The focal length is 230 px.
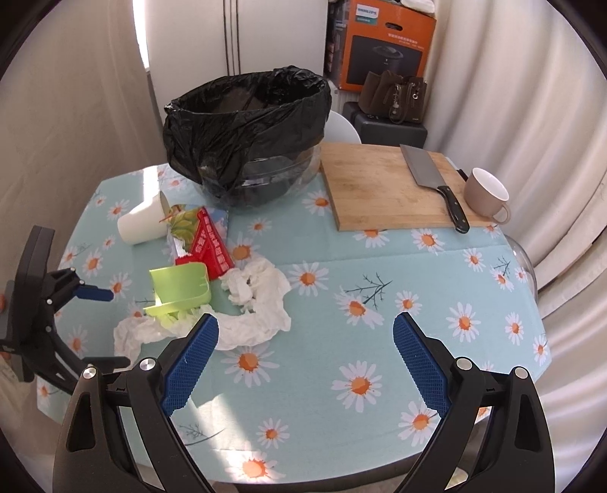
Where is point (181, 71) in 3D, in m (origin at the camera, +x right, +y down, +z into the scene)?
(-0.673, -1.004, 0.873)

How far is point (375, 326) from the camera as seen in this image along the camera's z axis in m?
0.28

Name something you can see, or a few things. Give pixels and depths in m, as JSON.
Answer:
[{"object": "black-lined bin", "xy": [247, 125], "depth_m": 0.224}, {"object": "daisy-print tablecloth", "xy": [323, 341], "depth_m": 0.264}, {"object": "cleaver", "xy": [433, 182], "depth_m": 0.416}]

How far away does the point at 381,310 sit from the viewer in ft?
0.94

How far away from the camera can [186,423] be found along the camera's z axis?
0.633 feet

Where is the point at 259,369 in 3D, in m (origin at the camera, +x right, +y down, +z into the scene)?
(-0.049, 0.135, 0.242)

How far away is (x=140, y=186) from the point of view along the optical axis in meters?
0.42

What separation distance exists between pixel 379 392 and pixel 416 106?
1107mm

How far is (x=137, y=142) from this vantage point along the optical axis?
0.87 m

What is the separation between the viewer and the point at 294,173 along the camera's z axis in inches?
12.92

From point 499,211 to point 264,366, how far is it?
20.49 inches

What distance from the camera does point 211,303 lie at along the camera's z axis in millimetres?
285

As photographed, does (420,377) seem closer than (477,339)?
Yes

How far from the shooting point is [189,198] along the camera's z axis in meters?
0.40

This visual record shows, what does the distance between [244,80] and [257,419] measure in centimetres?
54.0

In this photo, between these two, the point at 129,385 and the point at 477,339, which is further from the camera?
the point at 477,339

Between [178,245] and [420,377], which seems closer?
[420,377]

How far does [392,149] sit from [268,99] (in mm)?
308
